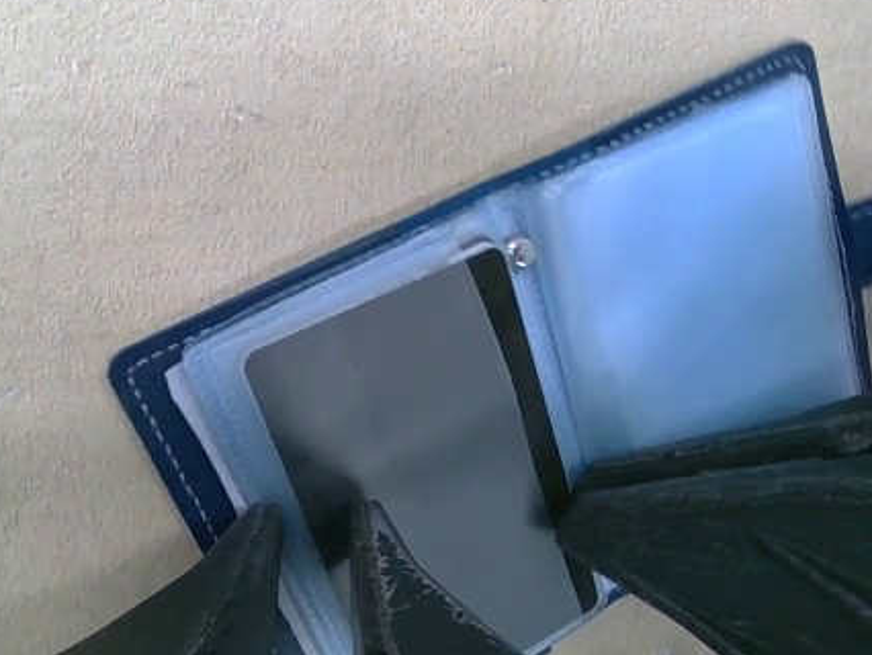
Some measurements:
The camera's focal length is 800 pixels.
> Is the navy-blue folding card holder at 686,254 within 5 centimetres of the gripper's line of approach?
no
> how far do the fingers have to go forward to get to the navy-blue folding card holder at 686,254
Estimated 51 millimetres.
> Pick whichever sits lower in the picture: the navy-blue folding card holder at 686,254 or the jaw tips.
In the picture, the jaw tips appear lower than the navy-blue folding card holder at 686,254.
